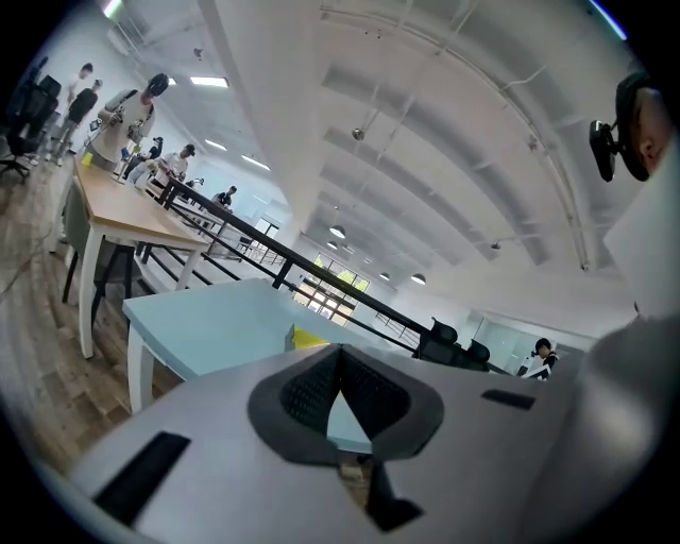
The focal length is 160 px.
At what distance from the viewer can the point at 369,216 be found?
17.393ft

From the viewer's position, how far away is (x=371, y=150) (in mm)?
3051

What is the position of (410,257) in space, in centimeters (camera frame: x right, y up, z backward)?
(286.8, 45.8, -615.2)

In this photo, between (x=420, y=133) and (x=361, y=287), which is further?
(x=361, y=287)

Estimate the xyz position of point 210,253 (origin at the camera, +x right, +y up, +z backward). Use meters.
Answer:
(-2.397, 0.289, -2.498)

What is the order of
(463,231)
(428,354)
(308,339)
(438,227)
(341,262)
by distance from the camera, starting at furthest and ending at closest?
(341,262) → (438,227) → (463,231) → (428,354) → (308,339)

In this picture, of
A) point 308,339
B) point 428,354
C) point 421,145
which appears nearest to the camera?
point 308,339

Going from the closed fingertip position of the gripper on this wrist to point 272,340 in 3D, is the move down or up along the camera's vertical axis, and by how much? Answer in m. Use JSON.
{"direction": "down", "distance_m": 0.163}

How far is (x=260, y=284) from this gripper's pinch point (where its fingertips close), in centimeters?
89.8

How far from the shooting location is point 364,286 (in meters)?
7.978

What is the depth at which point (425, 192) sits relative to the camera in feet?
11.003

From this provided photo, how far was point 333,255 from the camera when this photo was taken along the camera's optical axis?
25.185 feet

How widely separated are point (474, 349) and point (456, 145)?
9.586ft

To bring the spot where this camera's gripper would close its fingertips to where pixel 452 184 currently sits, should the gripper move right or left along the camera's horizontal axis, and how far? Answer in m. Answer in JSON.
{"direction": "right", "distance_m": 2.266}

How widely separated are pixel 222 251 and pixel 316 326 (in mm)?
3298

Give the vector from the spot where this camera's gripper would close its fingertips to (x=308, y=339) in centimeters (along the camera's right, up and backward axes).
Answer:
(-11.4, -18.8, -40.3)

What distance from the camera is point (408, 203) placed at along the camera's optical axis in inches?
154.72

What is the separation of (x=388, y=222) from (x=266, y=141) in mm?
4160

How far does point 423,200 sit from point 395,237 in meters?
2.169

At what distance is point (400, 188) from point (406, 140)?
1.398 metres

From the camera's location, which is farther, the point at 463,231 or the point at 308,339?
the point at 463,231

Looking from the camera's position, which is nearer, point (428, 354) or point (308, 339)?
point (308, 339)

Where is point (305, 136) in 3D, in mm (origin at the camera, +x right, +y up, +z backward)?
(-699, 2703, -2671)

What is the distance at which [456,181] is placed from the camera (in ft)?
8.159

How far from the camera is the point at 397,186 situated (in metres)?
3.626

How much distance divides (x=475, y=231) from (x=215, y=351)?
200.26 inches

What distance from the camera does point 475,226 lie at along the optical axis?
322.6 centimetres
